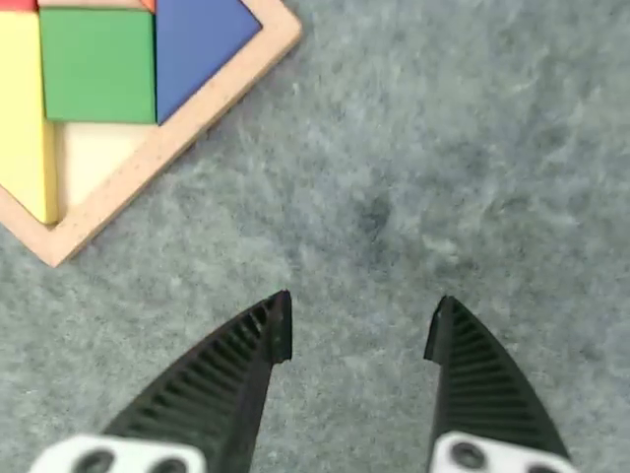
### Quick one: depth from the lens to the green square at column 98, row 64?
154 millimeters.

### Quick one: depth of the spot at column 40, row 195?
161 millimeters.

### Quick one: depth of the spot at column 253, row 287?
174 millimeters.

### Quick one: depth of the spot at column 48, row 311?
172 millimeters.

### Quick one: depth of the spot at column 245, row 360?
100 millimeters.

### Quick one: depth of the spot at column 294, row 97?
166 millimeters.

